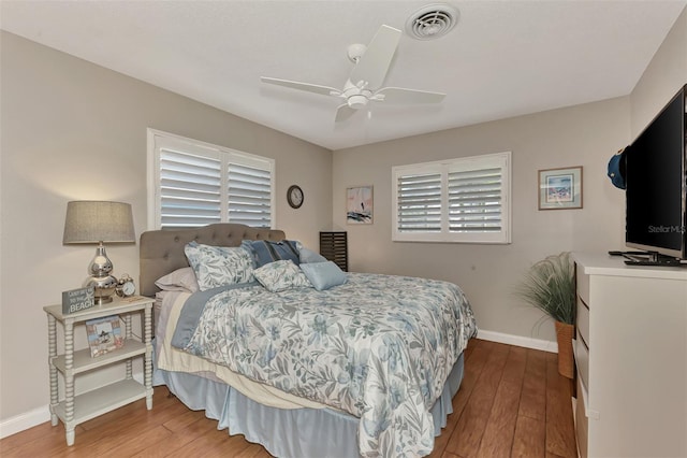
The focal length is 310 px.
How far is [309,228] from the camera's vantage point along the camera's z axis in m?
4.42

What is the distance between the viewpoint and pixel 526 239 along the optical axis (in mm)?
3365

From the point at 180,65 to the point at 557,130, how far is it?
3510 millimetres

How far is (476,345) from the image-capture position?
346 cm

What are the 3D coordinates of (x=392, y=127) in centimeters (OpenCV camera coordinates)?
(59, -122, 377)

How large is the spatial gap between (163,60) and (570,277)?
12.6 ft

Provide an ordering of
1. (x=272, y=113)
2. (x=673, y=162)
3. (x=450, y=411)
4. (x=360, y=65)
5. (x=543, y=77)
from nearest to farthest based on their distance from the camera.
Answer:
(x=673, y=162) → (x=360, y=65) → (x=450, y=411) → (x=543, y=77) → (x=272, y=113)

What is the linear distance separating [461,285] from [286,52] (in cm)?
305

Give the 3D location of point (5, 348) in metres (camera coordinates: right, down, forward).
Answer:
(-2.11, 0.75, 1.96)

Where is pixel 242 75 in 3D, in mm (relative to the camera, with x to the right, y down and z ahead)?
(-810, -1222, 2500)

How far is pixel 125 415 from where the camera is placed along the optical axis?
7.08 ft

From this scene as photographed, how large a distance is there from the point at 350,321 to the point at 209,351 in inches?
40.6

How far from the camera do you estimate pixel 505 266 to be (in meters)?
3.49

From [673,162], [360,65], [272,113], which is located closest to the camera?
[673,162]

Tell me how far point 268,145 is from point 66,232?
223cm

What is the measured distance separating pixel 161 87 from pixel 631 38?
350 centimetres

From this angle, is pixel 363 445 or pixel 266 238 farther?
pixel 266 238

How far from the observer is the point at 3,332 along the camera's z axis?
195 centimetres

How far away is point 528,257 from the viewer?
3355mm

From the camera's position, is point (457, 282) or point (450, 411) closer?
point (450, 411)

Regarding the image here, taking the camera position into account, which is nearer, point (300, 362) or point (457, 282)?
point (300, 362)

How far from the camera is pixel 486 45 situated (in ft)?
6.79

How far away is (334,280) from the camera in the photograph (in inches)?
99.3
